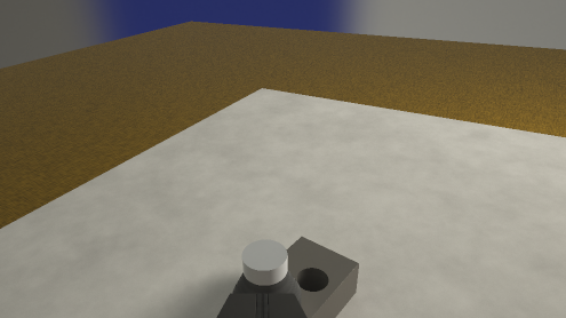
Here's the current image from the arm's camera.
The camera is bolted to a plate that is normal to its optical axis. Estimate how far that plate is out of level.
Approximately 62°
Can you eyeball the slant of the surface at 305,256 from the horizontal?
Approximately 0°
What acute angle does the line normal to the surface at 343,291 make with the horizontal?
Approximately 1°
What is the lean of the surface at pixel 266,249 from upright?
Approximately 90°
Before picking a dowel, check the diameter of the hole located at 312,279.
Approximately 2.9 cm
